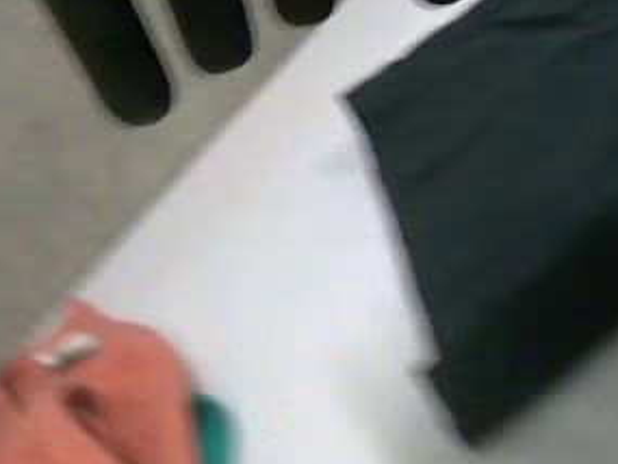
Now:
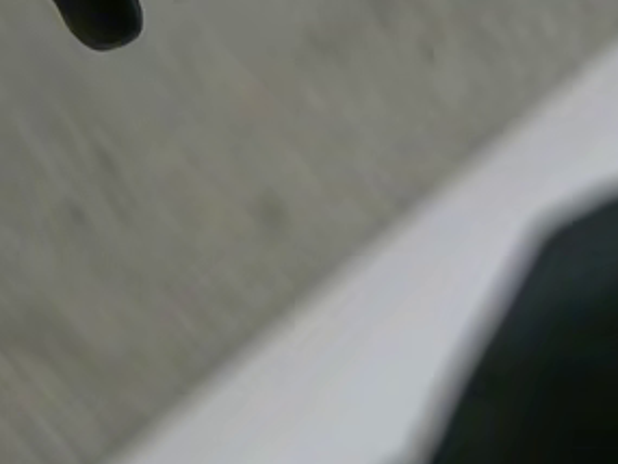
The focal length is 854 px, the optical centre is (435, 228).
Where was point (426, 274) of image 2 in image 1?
out of view
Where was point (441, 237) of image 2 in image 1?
out of view
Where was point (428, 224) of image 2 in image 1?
out of view
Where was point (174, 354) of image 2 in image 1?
out of view
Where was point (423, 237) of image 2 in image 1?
out of view
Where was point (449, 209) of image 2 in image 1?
out of view
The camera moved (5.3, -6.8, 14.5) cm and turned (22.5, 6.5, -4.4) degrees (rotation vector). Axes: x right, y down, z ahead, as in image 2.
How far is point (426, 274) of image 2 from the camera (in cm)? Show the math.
In image 1: out of view, so can't triangulate
Depth by eye ≈ 53.7 cm
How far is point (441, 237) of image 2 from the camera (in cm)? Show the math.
In image 1: out of view, so can't triangulate
Depth by eye ≈ 59.2 cm
